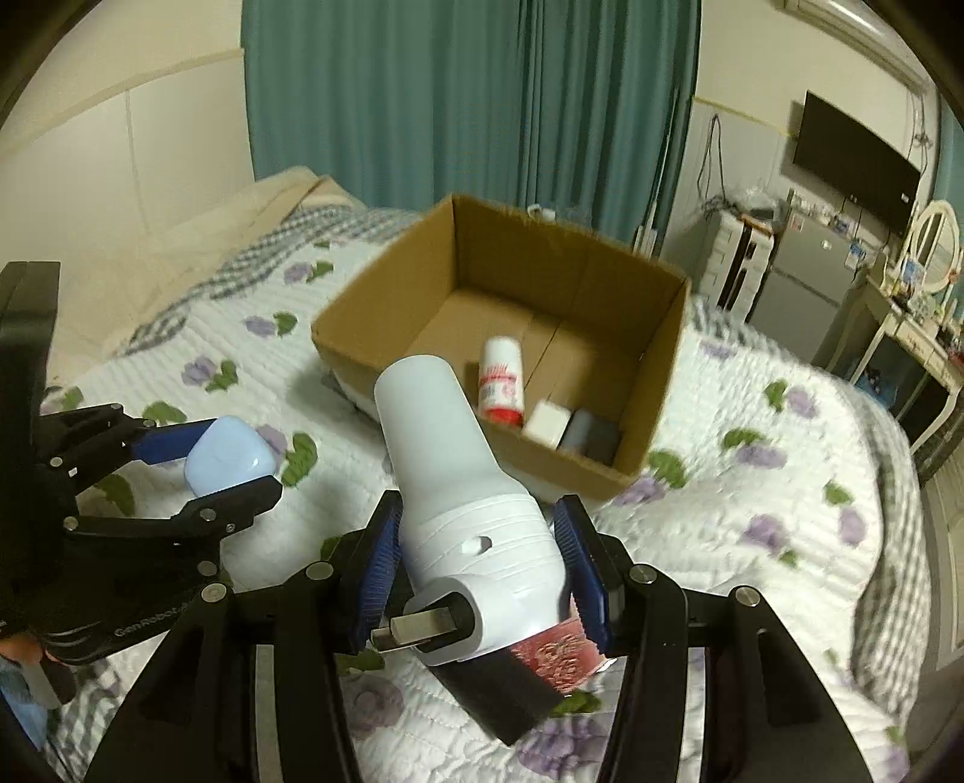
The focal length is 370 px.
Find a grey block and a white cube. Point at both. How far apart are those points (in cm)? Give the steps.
Grey block: at (594, 437), depth ~ 26.3 cm
White cube: at (547, 422), depth ~ 25.7 cm
Offset in the image plane ~ 3.8 cm
Depth offset = 26.3 - 25.7 = 0.6 cm
Total distance = sqrt(offset in the image plane**2 + depth offset**2) = sqrt(3.8**2 + 0.6**2) = 3.8 cm
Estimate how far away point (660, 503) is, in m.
0.241
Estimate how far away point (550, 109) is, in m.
1.581
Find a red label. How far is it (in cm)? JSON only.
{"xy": [564, 658], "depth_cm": 17.4}
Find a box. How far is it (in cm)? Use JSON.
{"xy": [591, 476], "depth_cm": 19.0}
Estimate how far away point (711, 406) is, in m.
0.306
